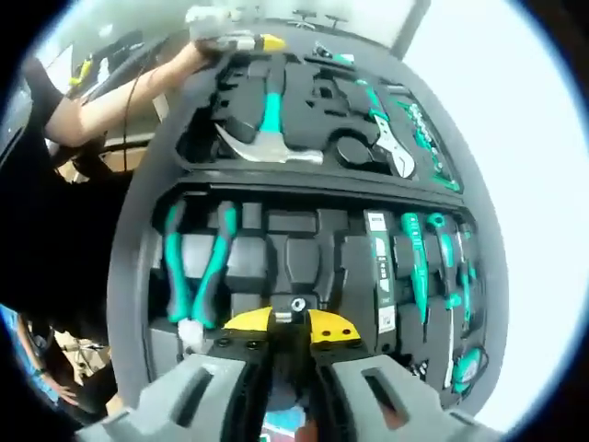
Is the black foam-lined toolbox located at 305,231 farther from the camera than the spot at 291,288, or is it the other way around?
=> the black foam-lined toolbox located at 305,231
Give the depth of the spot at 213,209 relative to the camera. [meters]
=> 0.154 m
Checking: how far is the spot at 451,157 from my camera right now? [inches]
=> 8.7 in
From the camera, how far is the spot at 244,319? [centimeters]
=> 8.9 cm
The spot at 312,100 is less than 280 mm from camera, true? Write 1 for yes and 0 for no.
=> 1
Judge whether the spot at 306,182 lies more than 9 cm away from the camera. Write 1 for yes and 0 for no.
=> 1
